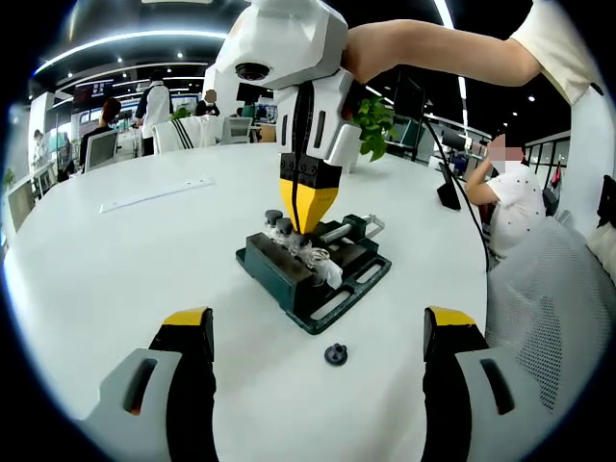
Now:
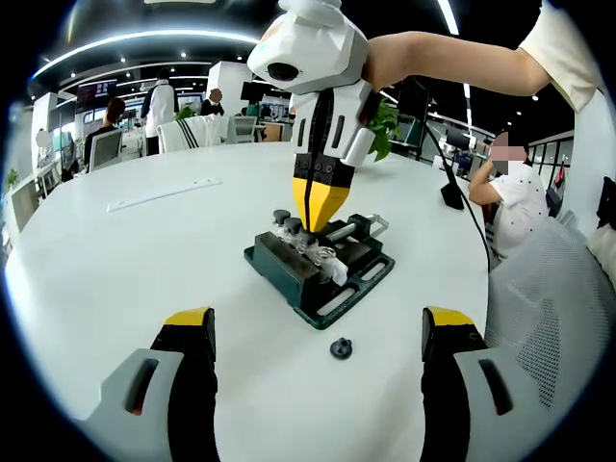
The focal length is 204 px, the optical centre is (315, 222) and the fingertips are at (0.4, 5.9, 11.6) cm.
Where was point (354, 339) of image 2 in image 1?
[350, 345]
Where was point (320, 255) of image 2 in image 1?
[313, 257]
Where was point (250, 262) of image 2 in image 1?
[242, 264]
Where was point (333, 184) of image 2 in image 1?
[318, 186]
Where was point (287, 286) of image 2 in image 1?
[279, 289]
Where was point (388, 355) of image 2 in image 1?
[385, 360]
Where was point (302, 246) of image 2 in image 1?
[295, 248]
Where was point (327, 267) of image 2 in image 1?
[321, 269]
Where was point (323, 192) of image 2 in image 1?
[309, 195]
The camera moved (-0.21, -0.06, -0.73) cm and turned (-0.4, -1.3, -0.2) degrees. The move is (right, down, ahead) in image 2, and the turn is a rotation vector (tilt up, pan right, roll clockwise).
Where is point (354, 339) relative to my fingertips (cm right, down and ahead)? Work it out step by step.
In image 1: (350, 345)
Lens distortion: too large to triangulate
Depth by eye ≈ 15.9 cm
Right of the camera ≈ 3.5 cm
Down from the camera ≈ 10.5 cm
From the fingertips = (right, down, depth) − fingertips = (3.5, 10.5, 15.9) − (0.4, 5.9, 11.6) = (3.1, 4.6, 4.3) cm
Between the fingers? no
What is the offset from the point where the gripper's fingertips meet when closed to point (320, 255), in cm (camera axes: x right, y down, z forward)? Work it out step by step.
In image 1: (313, 257)
Lens distortion: small
Without the rotation = (313, 257) rotated by (0.4, 1.3, 0.2) degrees = (318, 256)
Disparity in x = 318 − 320 = -2 px, too small to triangulate
Depth by eye ≈ 18.4 cm
Right of the camera = (x − centre x) × depth ÷ focal length = (320 − 315) × 18.4 ÷ 204 = 0.5 cm
Down from the camera = (y − centre y) × depth ÷ focal length = (255 − 222) × 18.4 ÷ 204 = 3.0 cm
From the fingertips = (right, down, depth) − fingertips = (0.5, 3.0, 18.4) − (0.4, 5.9, 11.6) = (0.1, -2.9, 6.8) cm
Between the fingers? no
